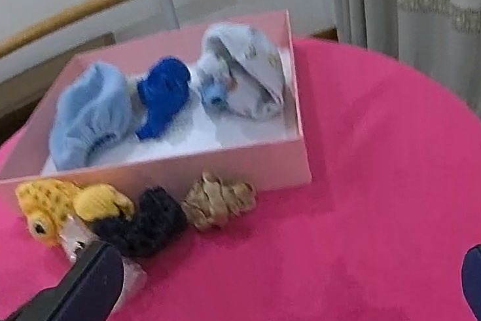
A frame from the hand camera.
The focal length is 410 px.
[request] The tan scrunchie at [223, 204] stays put; if you carried the yellow crochet fish there, would you move it right or left across the image?
[reply] right
[request] In the robot's view, is the tan scrunchie at [223, 204] wider than 3 cm? Reply YES or NO.
[reply] YES
[request] Measured from the light blue cap at [92, 116], is the pink box at [230, 168] up or down in the camera frame?
[reply] down
[request] In the picture, would the tan scrunchie at [223, 204] be moved right or left to get to the light blue cap at [92, 116]?
[reply] left
[request] Hey, in this wrist-cam shot, is the yellow crochet fish down or up from the light blue cap at [92, 116]?
[reply] down
[request] Would the navy scrunchie at [148, 227] have to shift to the right or to the left to be centred horizontally in the shot?
[reply] right
[request] In terms of the image's left and right, which way does the pink box at [230, 168] go to reach the navy scrunchie at [148, 227]?
[reply] left
[request] which way does the pink box at [230, 168] move in the image to get to the navy scrunchie at [148, 227], up or down?
[reply] down
